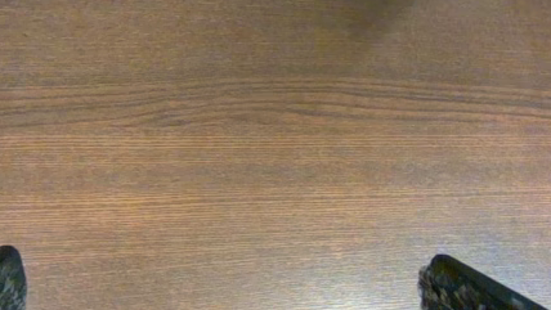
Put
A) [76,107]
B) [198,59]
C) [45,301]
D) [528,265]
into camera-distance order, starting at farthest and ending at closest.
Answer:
[528,265] > [198,59] > [76,107] > [45,301]

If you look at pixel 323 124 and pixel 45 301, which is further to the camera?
pixel 323 124

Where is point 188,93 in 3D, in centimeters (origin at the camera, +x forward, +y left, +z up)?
(33.9, 7.2, 5.1)

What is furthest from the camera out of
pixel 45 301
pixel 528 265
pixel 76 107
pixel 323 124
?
pixel 528 265

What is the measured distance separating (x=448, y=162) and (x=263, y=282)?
0.659 feet

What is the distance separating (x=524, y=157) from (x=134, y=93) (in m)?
0.367

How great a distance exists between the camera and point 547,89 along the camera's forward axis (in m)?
0.442

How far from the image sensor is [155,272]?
1.033ft

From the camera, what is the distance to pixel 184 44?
34.4 centimetres

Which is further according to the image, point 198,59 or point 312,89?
point 312,89

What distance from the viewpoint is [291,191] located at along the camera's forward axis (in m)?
0.354

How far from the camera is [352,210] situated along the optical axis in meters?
0.366

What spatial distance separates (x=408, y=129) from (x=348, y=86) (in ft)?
0.222

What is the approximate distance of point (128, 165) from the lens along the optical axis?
12.54 inches

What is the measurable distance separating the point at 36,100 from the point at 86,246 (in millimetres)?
119

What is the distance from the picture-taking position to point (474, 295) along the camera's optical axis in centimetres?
8.5

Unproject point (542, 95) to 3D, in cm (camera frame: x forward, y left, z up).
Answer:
(43.9, -26.5, 6.0)

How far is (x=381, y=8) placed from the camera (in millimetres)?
402

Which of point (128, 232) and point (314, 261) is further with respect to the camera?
point (314, 261)

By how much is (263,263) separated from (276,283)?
0.062ft

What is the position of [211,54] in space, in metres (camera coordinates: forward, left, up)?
(0.349, 0.055, 0.086)

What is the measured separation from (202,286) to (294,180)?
111 mm

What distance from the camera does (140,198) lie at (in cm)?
31.8
